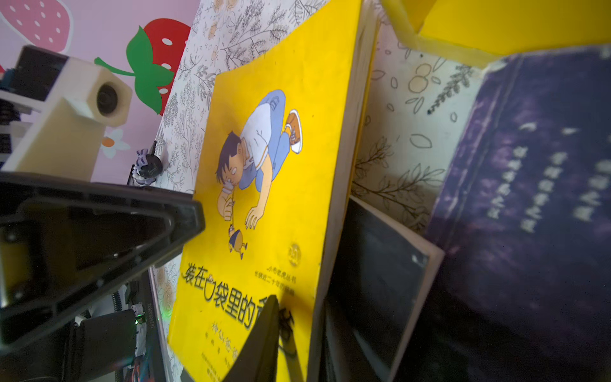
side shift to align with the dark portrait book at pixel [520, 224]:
7 centimetres to the right
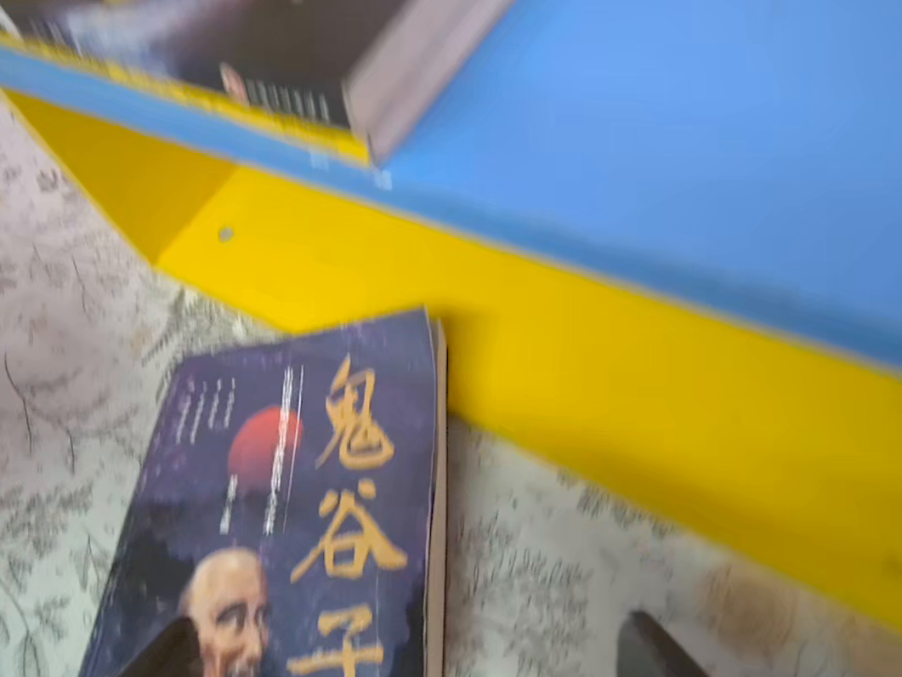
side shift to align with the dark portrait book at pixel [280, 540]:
5 centimetres to the left
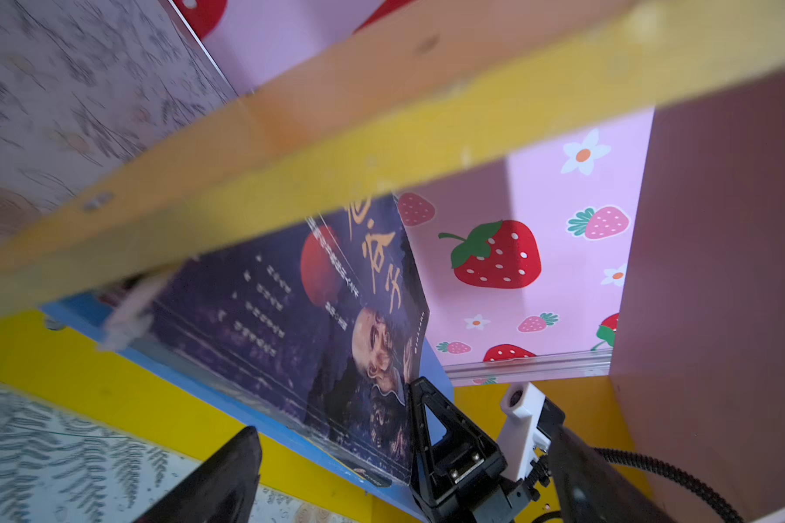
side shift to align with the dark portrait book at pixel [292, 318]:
5 centimetres to the left
